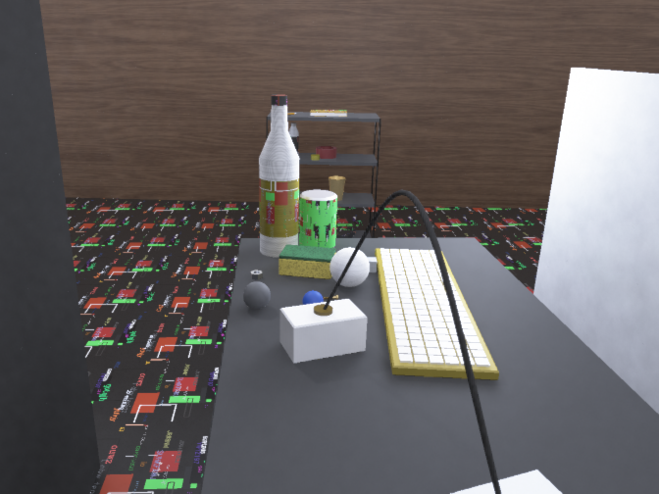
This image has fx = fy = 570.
The ball located at 256,295 appears at a camera distance of 84.9 centimetres.
As far as I can tell, the point at 24,480 is 94.1 centimetres from the camera.
The camera is separated from the can located at 318,219 by 110.0 centimetres.
